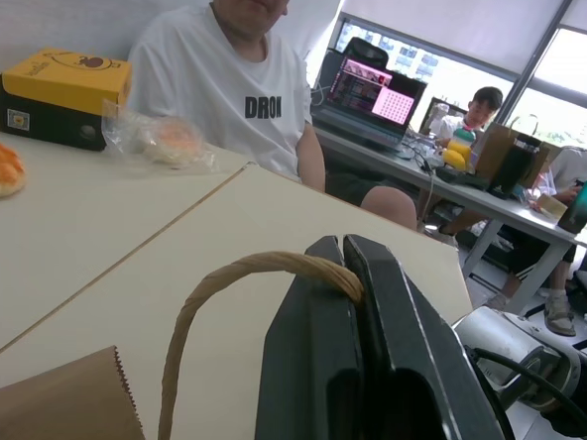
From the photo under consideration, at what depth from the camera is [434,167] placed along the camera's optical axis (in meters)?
1.286

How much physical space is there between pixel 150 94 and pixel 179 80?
0.257 ft

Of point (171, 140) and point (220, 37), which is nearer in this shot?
point (171, 140)

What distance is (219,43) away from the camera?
0.924 metres

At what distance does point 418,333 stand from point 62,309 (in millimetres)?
333

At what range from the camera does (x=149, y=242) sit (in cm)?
43.5

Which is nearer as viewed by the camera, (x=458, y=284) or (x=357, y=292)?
(x=357, y=292)

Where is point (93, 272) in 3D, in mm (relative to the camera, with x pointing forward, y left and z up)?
(368, 188, -49)

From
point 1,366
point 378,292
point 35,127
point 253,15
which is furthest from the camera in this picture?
point 253,15

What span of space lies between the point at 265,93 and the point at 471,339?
0.846 metres

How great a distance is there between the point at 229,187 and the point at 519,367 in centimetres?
48.7

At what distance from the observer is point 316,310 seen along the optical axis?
0.213 ft

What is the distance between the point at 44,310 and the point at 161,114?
2.202 feet

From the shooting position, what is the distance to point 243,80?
38.14 inches

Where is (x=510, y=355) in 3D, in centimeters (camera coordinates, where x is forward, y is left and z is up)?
(28.3, -15.9, -10.0)

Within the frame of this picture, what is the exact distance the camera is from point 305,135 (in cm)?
117.0

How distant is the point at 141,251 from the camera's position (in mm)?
416

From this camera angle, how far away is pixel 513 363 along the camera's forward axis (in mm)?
262

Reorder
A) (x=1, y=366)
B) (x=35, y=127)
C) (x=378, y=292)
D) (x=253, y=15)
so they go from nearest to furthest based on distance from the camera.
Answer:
(x=378, y=292), (x=1, y=366), (x=35, y=127), (x=253, y=15)

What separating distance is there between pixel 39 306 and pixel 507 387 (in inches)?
14.12

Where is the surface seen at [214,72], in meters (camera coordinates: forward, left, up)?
(0.940, 0.190, 0.356)

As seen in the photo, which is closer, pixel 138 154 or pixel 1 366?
pixel 1 366

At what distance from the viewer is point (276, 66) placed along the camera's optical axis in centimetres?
102.5
